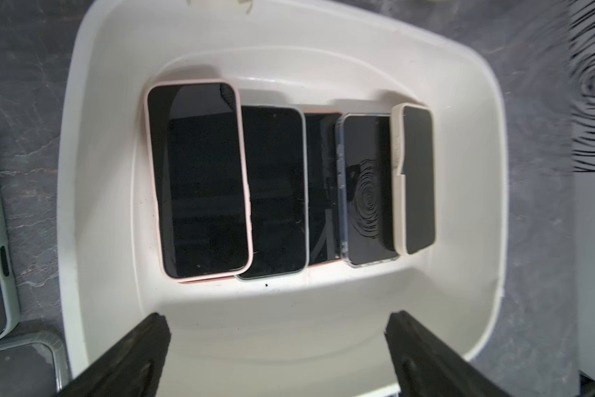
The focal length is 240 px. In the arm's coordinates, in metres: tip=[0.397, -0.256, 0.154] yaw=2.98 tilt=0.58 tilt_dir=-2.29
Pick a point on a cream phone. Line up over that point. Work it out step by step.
Cream phone: pixel (414, 180)
Spot straight below the gripper: (234, 256)
Offset right in the picture ≈ 0.192 m
Offset up in the picture ≈ 0.060 m
Picture right, in the arm's axes = (cos(yaw), sin(yaw)) = (cos(2.98), sin(2.98)) = (-0.987, 0.161)
Picture up, in the arm's axes = (-sin(yaw), cos(yaw)) = (-0.161, -0.987)
Move = offset right × picture right + offset up × picture up = 0.192 × (-0.987, 0.161) + 0.060 × (-0.161, -0.987) = (-0.199, -0.028) m
Goal = tip + move = (0.397, -0.256) + (-0.199, -0.028) = (0.198, -0.284) m
Length of the move = √((-0.199)² + (-0.028)²) = 0.201 m
Lined up to begin with (within 0.02 m)? 0.201 ≥ 0.02, so no
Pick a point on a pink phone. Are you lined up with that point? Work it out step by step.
Pink phone: pixel (197, 180)
Spot straight below the gripper: (234, 256)
Offset right in the picture ≈ -0.030 m
Offset up in the picture ≈ 0.059 m
Picture right, in the arm's axes = (cos(yaw), sin(yaw)) = (cos(2.98), sin(2.98)) = (-0.987, 0.161)
Picture up, in the arm's axes = (-sin(yaw), cos(yaw)) = (-0.161, -0.987)
Move = offset right × picture right + offset up × picture up = -0.030 × (-0.987, 0.161) + 0.059 × (-0.161, -0.987) = (0.020, -0.063) m
Goal = tip + move = (0.397, -0.256) + (0.020, -0.063) = (0.417, -0.319) m
Length of the move = √(0.020² + (-0.063)²) = 0.066 m
Lined up (within 0.02 m)? 0.066 ≥ 0.02, so no
